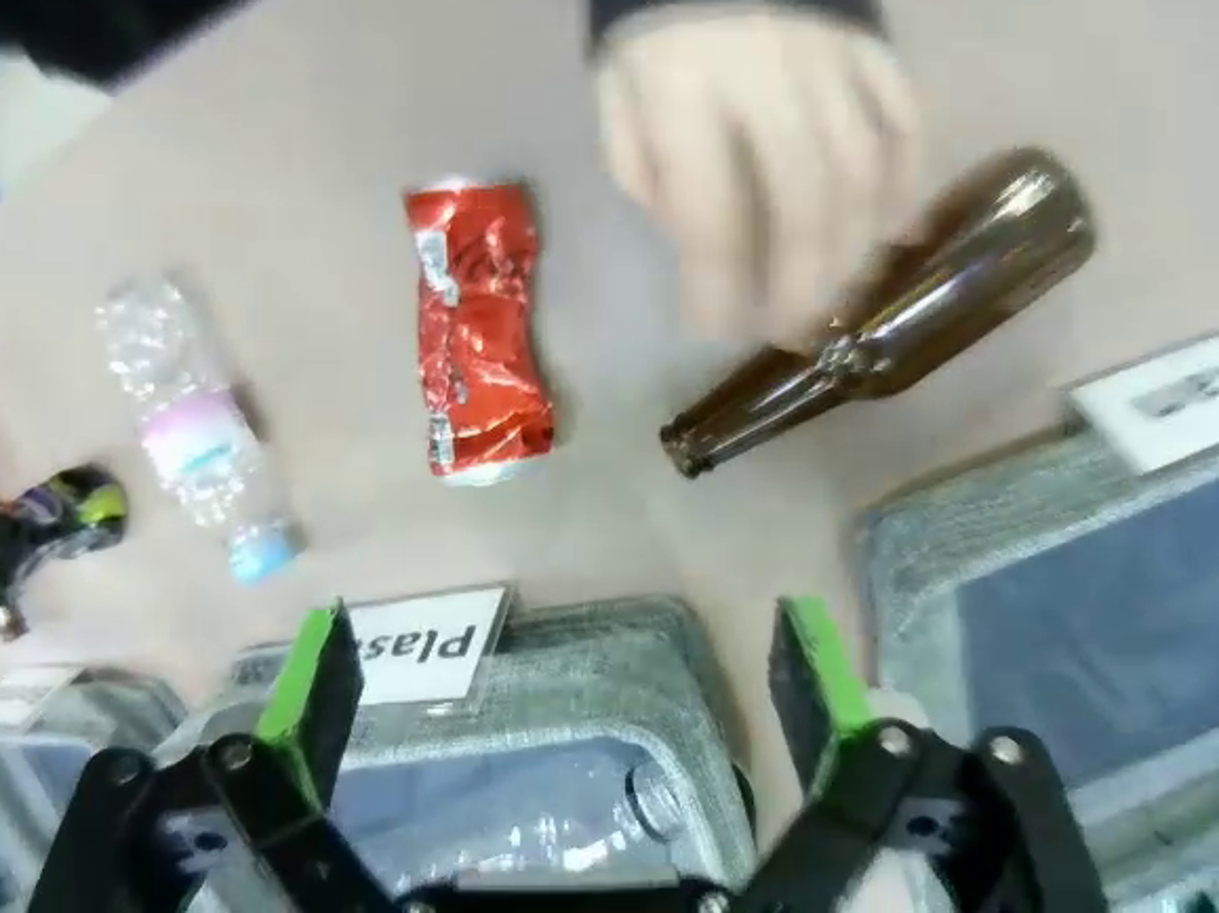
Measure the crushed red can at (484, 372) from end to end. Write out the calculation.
Actual size ≈ 12.4 cm
Edge pixels: (467, 180), (494, 480)
Size in the image = sqrt((494 - 467)^2 + (480 - 180)^2) = 301 px
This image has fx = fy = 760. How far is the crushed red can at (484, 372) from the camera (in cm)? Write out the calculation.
Distance = focal length * actual size / size in the image = 760 * 12.4 / 301 = 31.3 cm
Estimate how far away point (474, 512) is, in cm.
36.7
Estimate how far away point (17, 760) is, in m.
0.511
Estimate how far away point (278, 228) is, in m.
0.369
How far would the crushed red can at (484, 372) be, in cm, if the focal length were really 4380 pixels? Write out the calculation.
Distance = focal length * actual size / size in the image = 4380 * 12.4 / 301 = 180.4 cm
